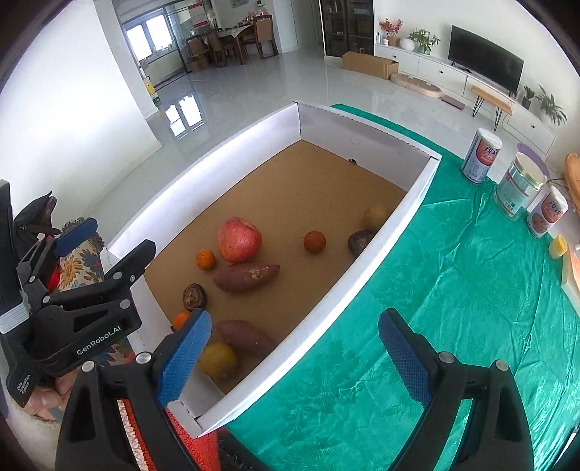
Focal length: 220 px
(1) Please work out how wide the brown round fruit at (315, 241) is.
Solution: approx. 0.031 m
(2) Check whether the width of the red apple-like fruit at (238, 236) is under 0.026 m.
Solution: no
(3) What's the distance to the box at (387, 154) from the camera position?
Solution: approx. 0.326 m
